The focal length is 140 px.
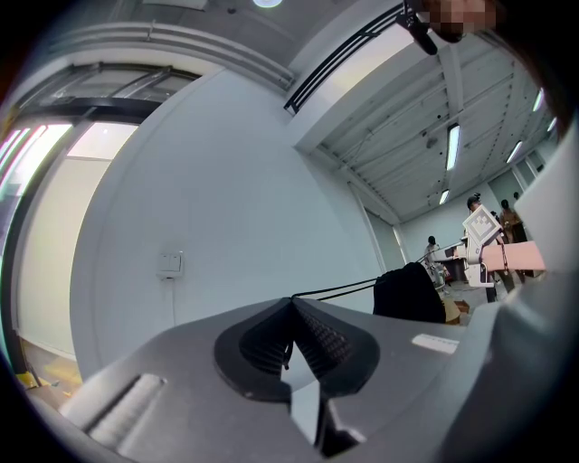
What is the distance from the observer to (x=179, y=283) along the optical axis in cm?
36.9

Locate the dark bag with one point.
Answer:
(409,293)

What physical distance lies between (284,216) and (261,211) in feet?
0.481

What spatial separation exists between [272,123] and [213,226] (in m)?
1.404

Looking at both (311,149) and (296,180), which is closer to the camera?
(296,180)

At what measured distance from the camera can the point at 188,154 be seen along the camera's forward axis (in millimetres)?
554

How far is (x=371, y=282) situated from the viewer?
117.7 cm

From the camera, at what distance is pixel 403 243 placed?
3879 mm

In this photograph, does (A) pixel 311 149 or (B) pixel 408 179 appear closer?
(A) pixel 311 149

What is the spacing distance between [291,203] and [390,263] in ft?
9.660

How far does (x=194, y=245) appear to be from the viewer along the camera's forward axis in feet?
1.474

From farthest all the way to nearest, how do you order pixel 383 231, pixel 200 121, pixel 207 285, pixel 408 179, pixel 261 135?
pixel 383 231 > pixel 408 179 > pixel 261 135 > pixel 200 121 > pixel 207 285

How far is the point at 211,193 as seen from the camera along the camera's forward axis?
0.567 m

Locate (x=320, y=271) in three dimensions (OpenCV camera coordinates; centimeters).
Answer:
(19.6, 25.1, 79.8)

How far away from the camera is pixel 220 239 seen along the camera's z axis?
522 millimetres

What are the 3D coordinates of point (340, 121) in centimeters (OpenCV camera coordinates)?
(49.1, -103.3, 103.4)

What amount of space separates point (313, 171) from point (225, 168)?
92.5 centimetres

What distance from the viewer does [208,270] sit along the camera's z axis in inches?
17.60
